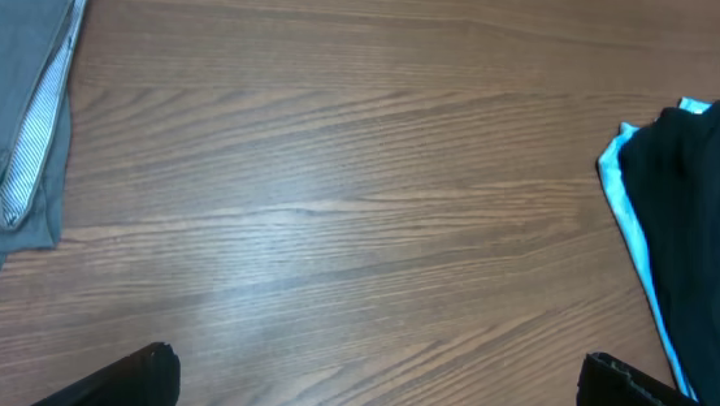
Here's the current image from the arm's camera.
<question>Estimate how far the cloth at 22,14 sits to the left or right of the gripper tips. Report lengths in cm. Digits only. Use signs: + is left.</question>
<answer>26.0</answer>
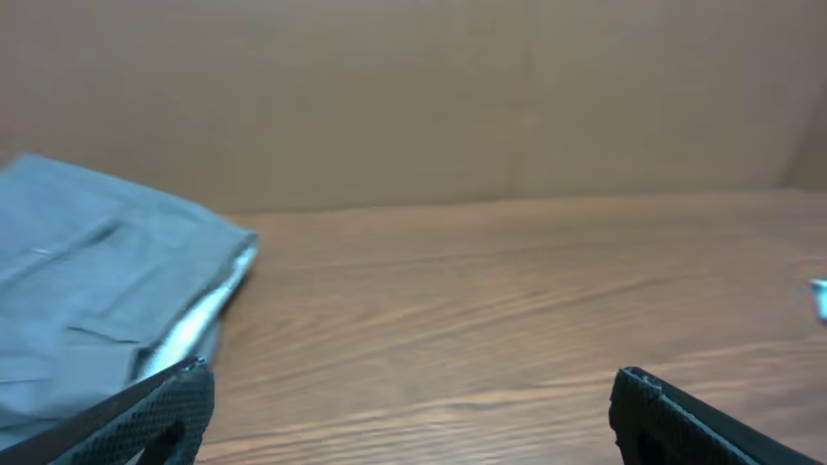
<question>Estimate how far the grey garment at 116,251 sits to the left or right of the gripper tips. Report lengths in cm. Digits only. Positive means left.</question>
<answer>24.3</answer>
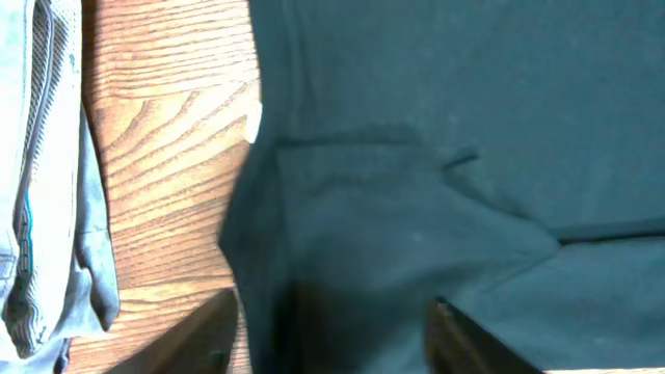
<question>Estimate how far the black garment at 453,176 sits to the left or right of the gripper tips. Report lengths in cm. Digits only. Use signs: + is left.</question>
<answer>-8.2</answer>
